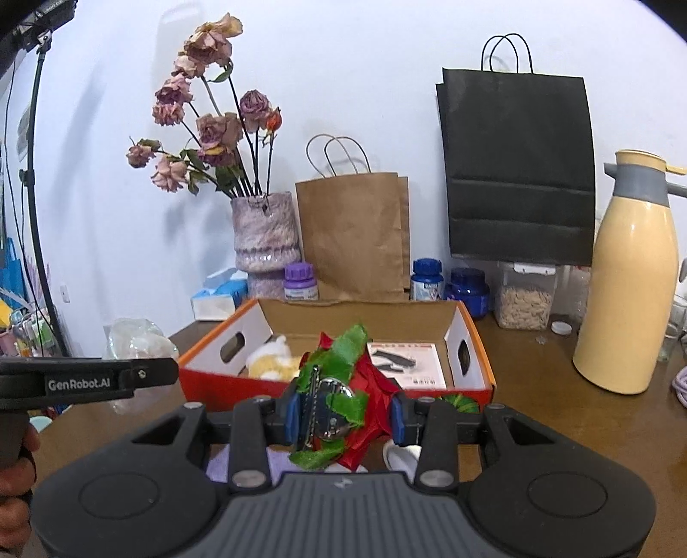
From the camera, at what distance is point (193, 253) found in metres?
0.783

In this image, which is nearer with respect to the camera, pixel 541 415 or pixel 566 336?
pixel 541 415

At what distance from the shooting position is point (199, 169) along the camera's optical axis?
562mm

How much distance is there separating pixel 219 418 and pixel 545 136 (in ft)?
1.803

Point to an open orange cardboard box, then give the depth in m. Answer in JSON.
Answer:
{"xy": [467, 326], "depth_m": 0.384}

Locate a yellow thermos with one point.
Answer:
[627,292]

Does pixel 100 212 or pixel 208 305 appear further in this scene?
pixel 100 212

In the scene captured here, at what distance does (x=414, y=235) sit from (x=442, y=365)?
0.955ft

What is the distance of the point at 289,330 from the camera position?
52.7 cm

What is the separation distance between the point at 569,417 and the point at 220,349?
1.461ft

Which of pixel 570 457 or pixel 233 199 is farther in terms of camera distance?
pixel 233 199

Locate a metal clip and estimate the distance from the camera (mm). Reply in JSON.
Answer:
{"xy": [338, 386], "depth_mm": 113}

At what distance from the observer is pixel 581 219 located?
1.291 ft

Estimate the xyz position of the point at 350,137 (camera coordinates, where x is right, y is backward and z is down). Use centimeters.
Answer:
(1.1, -56.9, -34.2)

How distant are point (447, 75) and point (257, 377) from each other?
527mm

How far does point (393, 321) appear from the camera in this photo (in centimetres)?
48.5

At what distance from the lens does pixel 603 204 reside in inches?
17.95

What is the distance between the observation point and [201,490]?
48 millimetres

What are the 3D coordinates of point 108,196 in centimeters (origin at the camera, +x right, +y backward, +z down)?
(-79.6, -80.9, -38.2)

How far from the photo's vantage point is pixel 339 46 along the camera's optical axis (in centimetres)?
49.2
